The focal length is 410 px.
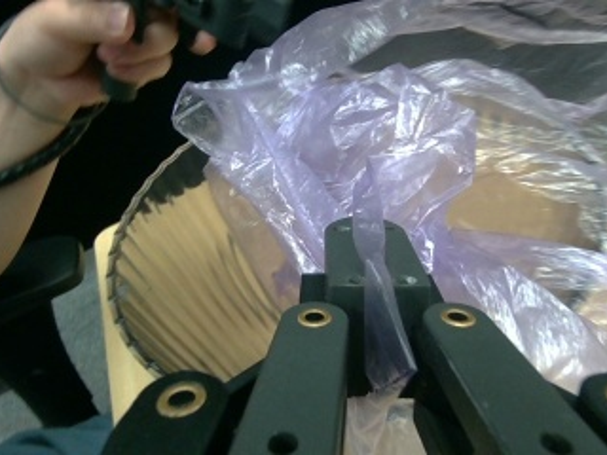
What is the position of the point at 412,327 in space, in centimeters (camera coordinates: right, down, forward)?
(2.3, 2.1, 8.4)

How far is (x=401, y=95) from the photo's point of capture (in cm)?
17.6

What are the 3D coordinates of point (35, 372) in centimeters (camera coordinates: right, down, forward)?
(-31.5, 17.1, 50.2)

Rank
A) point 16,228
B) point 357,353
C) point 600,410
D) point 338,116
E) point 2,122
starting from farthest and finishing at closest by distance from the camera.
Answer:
1. point 16,228
2. point 2,122
3. point 338,116
4. point 357,353
5. point 600,410

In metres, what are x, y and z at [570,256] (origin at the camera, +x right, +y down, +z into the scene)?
(0.108, 0.012, 0.160)

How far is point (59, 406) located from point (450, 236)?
22.56 inches

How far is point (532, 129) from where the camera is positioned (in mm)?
184

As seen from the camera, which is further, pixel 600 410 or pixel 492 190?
pixel 492 190

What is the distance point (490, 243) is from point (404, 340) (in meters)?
0.101

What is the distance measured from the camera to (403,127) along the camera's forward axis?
17.2cm

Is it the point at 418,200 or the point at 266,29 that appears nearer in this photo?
the point at 418,200

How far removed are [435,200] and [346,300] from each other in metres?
0.090

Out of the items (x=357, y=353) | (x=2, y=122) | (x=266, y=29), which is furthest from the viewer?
(x=2, y=122)

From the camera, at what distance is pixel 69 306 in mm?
1447

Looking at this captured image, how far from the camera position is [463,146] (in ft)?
0.559

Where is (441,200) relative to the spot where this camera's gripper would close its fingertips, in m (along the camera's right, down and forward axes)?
(0.040, -0.017, 0.050)

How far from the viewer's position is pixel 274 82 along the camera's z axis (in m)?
0.185

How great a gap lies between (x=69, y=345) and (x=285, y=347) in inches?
58.62

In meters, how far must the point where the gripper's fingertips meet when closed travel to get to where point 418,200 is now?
0.060

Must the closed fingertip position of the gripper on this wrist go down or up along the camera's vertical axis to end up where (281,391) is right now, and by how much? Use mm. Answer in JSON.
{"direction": "down", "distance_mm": 17}

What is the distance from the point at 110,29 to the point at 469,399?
262mm

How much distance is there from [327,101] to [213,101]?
0.174 ft

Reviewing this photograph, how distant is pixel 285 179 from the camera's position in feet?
0.538

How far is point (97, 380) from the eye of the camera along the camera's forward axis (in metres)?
1.211

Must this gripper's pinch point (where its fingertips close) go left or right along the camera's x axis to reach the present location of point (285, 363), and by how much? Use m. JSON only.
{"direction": "left", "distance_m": 0.018}

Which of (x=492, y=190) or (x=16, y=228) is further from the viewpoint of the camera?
(x=16, y=228)

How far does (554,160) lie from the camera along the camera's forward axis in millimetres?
180
